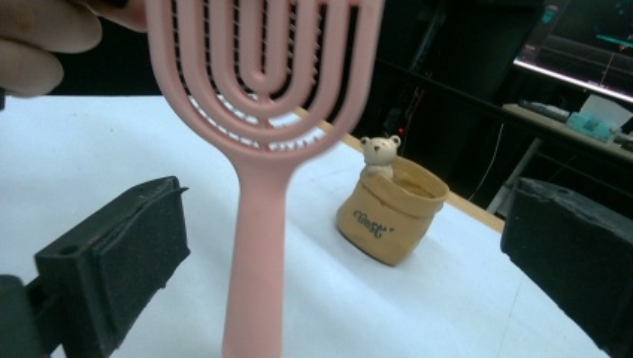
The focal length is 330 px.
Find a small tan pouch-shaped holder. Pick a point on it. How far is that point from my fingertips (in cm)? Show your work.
Where the fingertips would meet: at (341, 197), depth ≈ 11.2 cm
Small tan pouch-shaped holder: at (385, 214), depth ≈ 27.4 cm
Ahead = object depth - fingertip depth = 27.4 - 11.2 = 16.2 cm
Right of the fingertips ≈ 5.0 cm
Down from the fingertips ≈ 2.3 cm
Distance = sqrt(ahead^2 + right^2 + down^2) = sqrt(16.2^2 + 5.0^2 + 2.3^2) = 17.1 cm
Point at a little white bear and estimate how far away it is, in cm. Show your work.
Pixel: (378, 146)
Edge pixels: (380, 138), (382, 174)
Size in the image = sqrt((382 - 380)^2 + (174 - 138)^2) = 36 px
True size ≈ 3.0 cm
Distance from the camera = focal length * true size / size in the image = 330 * 3.0 / 36 = 27.5 cm
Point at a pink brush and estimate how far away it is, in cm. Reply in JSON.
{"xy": [250, 57], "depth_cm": 10.4}
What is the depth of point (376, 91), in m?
1.75
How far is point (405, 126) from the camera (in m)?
1.98
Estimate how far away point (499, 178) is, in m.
1.54
